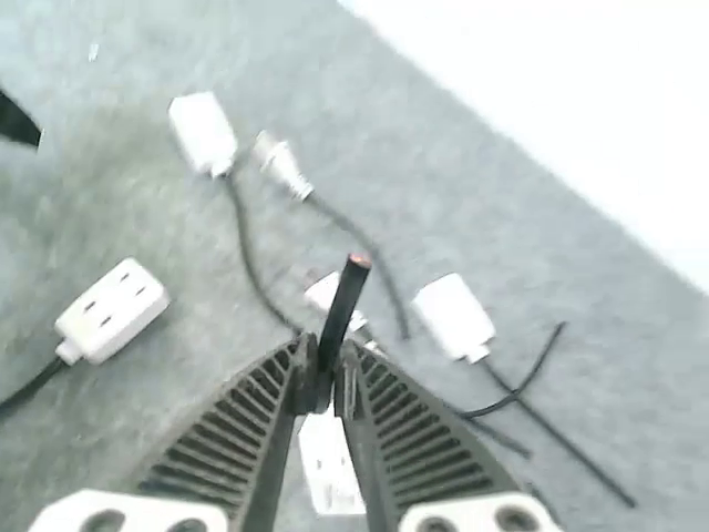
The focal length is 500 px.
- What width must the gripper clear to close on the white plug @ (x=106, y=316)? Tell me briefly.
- Side to side, the width of the white plug @ (x=106, y=316) is about 3.8 centimetres.
